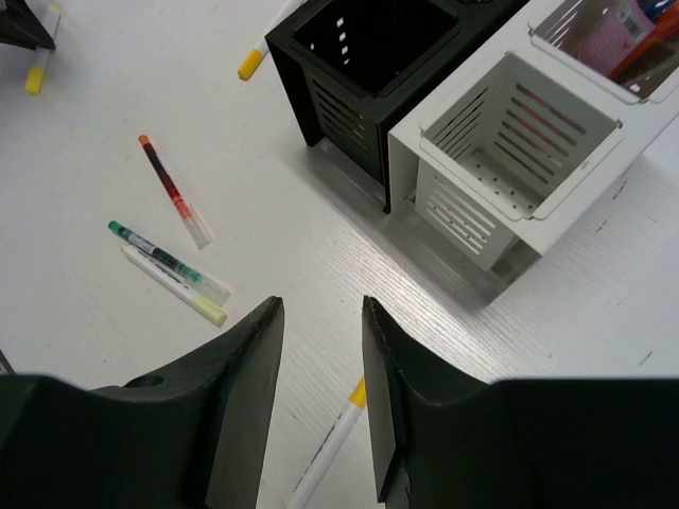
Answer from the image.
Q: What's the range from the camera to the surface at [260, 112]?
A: 411 millimeters
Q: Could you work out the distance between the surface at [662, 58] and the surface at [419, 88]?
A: 135 millimeters
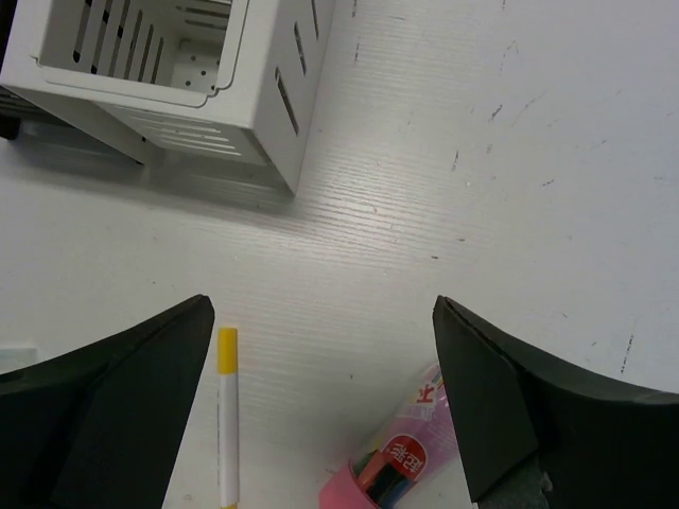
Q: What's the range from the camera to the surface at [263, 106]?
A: 173 millimeters
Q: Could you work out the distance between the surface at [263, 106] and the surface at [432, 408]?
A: 183 millimeters
